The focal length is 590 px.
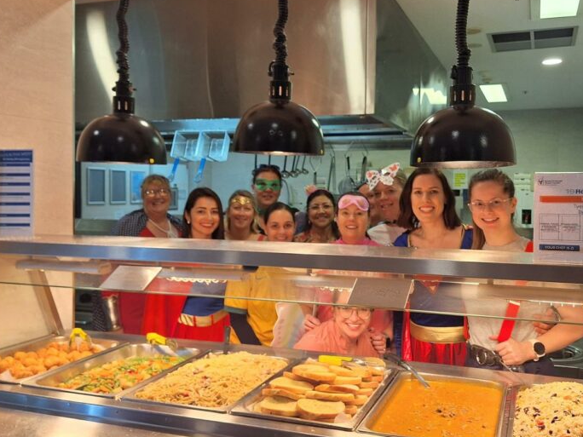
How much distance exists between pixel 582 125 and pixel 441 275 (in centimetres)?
596

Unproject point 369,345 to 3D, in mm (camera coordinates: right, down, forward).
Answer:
(333, 540, 2527)

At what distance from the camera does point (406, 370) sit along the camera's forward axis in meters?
1.99

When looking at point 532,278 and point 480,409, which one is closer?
point 532,278

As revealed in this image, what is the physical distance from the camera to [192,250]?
171 cm

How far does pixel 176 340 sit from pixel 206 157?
2.06 meters

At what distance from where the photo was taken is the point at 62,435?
5.33 ft

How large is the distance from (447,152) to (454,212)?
1.76m

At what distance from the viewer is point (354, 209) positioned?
3298 millimetres

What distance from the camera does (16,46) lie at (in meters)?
2.30

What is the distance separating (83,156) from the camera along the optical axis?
189 cm

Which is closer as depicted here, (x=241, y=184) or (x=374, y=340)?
(x=374, y=340)

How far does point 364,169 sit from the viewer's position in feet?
15.7

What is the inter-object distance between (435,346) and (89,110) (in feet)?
8.98

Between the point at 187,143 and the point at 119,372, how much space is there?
97.4 inches

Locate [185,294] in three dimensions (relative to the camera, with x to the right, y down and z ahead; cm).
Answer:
(-30, 21, 168)

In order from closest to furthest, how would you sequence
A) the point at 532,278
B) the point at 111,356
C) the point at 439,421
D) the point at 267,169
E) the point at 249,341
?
the point at 532,278, the point at 439,421, the point at 111,356, the point at 249,341, the point at 267,169

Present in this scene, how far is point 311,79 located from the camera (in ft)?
11.0

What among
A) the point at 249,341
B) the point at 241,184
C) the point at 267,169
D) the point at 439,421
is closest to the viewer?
the point at 439,421

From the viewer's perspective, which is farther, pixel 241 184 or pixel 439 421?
pixel 241 184

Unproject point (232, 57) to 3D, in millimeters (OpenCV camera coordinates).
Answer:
(-356, -974, 3580)

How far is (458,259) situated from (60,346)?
1624 mm

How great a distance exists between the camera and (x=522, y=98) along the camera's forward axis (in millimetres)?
6118
